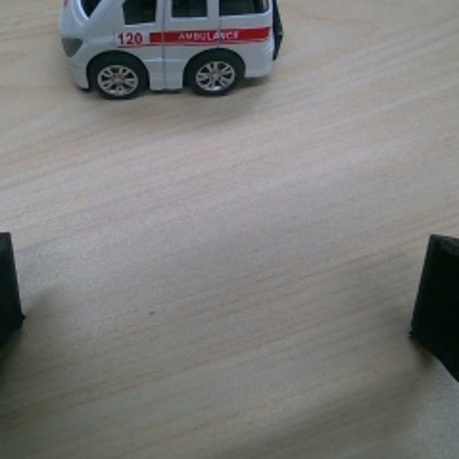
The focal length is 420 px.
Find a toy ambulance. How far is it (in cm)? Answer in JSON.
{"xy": [171, 45], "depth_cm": 11.1}
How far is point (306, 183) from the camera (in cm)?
11.3
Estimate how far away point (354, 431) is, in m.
0.086
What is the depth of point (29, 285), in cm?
10.1
